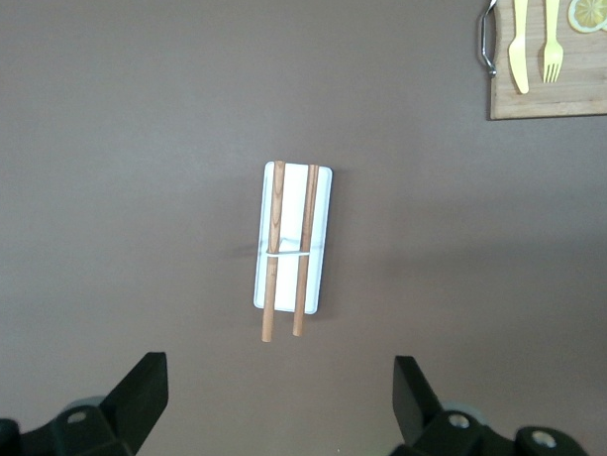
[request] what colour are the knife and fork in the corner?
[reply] they're both pale yellow.
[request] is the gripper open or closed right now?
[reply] wide open
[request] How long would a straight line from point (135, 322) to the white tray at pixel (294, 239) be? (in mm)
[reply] 330 mm
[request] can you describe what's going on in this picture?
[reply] a gripper's two black fingers reach in from the bottom over a plain grey-brown surface. in the middle there's a small white rectangular piece with two wooden sticks lying along it. at the top right, part of a wooden board with a metal handle shows a knife, a fork and some lemon slices.
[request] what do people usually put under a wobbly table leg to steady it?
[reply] a folded bit of paper or card
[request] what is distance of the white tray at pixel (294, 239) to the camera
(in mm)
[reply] 562 mm
